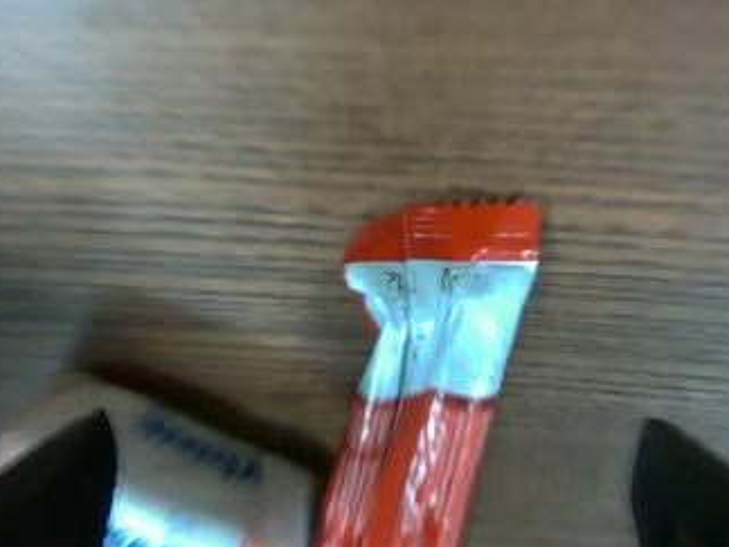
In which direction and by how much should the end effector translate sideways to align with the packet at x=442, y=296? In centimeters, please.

1.1 to the right

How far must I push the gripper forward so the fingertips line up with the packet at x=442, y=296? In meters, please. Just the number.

0.027

